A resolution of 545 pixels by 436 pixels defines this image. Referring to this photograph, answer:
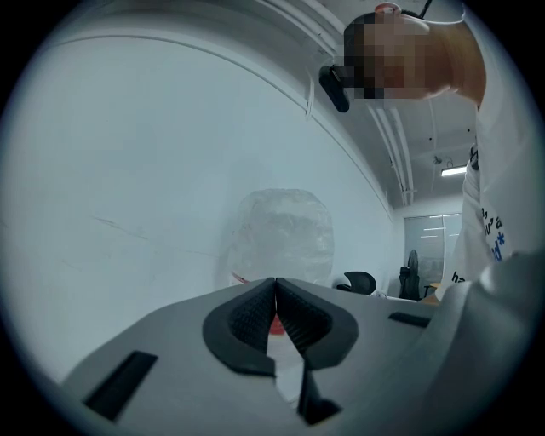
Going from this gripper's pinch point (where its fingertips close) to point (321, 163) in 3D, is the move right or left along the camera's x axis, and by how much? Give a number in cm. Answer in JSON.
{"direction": "right", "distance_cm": 29.0}

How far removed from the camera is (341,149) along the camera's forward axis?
96.2cm

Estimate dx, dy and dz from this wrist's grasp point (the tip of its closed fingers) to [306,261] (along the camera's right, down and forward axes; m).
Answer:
(0.050, 0.023, 0.099)

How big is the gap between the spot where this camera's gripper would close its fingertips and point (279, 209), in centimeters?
12.4

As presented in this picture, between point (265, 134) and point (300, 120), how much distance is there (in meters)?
0.342

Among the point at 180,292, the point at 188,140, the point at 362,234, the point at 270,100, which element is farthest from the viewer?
the point at 362,234

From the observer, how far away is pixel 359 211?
1042 millimetres

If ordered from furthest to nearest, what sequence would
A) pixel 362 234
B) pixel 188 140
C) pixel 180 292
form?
pixel 362 234, pixel 188 140, pixel 180 292

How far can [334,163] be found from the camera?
33.10 inches

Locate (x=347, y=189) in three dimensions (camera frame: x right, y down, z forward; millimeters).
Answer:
(593, -214, 927)

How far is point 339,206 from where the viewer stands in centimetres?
80.6

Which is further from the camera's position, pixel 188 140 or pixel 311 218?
pixel 188 140

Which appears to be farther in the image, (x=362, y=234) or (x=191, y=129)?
(x=362, y=234)

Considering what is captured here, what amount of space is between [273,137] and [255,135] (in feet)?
0.329

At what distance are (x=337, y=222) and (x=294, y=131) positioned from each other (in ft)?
1.987

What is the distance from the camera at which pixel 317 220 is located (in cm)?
23.6

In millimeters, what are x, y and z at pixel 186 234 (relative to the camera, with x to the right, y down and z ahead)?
(-243, 52, 321)

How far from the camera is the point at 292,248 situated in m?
0.205

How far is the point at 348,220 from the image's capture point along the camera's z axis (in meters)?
0.878

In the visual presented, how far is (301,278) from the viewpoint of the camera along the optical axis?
204 mm

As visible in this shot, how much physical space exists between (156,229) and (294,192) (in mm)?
367

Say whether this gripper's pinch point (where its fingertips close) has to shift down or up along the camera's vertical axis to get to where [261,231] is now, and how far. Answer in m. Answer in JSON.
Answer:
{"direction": "up", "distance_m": 0.029}

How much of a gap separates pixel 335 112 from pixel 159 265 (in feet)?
5.823

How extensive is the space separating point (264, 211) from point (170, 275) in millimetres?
323

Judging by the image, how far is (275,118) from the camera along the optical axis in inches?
21.96

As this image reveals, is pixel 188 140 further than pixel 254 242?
Yes

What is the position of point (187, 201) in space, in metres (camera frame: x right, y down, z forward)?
(-0.247, -0.043, 0.331)
